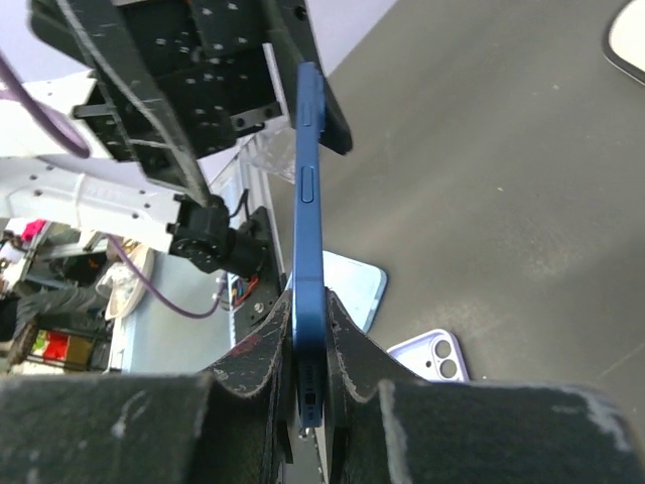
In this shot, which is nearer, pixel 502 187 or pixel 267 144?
pixel 502 187

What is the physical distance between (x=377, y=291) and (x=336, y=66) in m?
0.464

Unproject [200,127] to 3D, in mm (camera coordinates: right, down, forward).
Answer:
(-73, -70, 233)

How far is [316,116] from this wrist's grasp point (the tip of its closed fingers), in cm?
6.9

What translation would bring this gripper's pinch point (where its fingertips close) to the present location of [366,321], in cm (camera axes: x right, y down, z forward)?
(4.9, 5.8, 26.1)

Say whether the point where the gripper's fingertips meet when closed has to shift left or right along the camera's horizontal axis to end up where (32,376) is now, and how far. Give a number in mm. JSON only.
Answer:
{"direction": "left", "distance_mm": 22}

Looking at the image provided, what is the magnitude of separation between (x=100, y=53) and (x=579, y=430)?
0.218 m

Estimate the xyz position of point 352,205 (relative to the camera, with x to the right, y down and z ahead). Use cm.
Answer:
(3.8, -5.1, 50.6)

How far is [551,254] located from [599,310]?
2.14 inches

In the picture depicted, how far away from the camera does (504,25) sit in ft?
1.416

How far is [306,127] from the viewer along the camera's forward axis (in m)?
0.141

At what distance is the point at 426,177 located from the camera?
433 mm

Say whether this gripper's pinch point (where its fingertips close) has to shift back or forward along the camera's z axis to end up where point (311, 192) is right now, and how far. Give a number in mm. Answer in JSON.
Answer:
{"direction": "back", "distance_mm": 30}

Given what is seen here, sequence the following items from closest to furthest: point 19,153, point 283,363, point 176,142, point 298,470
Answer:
point 283,363 < point 176,142 < point 19,153 < point 298,470

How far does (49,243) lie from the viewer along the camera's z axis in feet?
9.076

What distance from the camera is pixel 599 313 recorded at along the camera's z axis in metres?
0.274

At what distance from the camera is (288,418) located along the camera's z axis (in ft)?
0.325

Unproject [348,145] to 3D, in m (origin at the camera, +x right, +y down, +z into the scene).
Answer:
(0.013, -0.049, 0.195)

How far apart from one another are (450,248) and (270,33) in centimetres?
25.2

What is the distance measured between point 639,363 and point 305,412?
0.815 feet

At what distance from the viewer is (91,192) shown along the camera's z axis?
460 millimetres

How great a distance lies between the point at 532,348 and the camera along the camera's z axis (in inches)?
11.67

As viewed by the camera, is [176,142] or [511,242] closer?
[176,142]

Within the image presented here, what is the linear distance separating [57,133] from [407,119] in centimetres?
37.1

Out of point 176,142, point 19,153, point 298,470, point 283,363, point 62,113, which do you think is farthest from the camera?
point 298,470

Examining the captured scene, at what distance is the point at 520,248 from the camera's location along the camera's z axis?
331mm

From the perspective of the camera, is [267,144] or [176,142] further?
[267,144]
